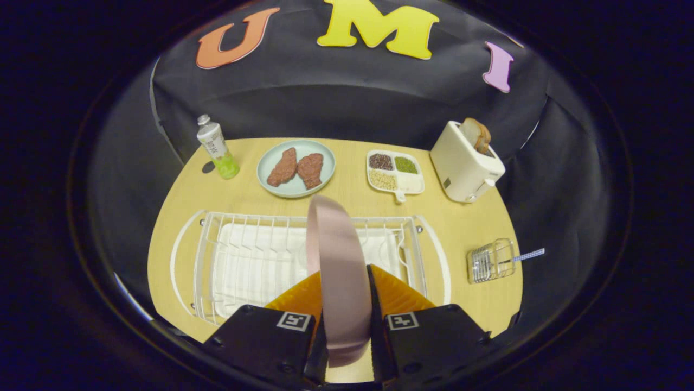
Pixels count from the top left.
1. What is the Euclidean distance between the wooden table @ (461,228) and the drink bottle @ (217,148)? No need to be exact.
~69 centimetres
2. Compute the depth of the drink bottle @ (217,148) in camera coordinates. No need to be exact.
~31 centimetres
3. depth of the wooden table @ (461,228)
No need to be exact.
~42 centimetres
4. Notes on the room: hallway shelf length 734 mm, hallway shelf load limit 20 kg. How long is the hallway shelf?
The hallway shelf is 734 mm long.
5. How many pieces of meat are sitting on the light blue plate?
Two pieces
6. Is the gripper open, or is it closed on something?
The gripper is closed on a pink dish.
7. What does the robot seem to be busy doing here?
Handling a plate at a dish rack
